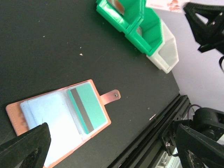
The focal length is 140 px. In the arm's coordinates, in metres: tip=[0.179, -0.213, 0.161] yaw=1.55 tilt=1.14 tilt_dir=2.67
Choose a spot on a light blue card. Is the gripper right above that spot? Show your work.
Light blue card: at (49, 113)
Spot straight below the gripper: (39, 145)
Error right in the picture: about -0.001 m
Error up in the picture: about 0.044 m
Picture right, in the arm's axes = (cos(yaw), sin(yaw)) = (cos(1.55), sin(1.55)) = (0.021, 1.000)
Picture up, in the arm's axes = (-sin(yaw), cos(yaw)) = (-1.000, 0.021)
Move = error right * picture right + error up * picture up = -0.001 * (0.021, 1.000) + 0.044 * (-1.000, 0.021) = (-0.044, 0.000) m
New position = tip + move = (0.179, -0.213) + (-0.044, 0.000) = (0.135, -0.213) m
Distance to move = sqrt((-0.044)^2 + 0.000^2) = 0.044 m
Lined up (within 0.02 m)? 0.044 >= 0.02, so no
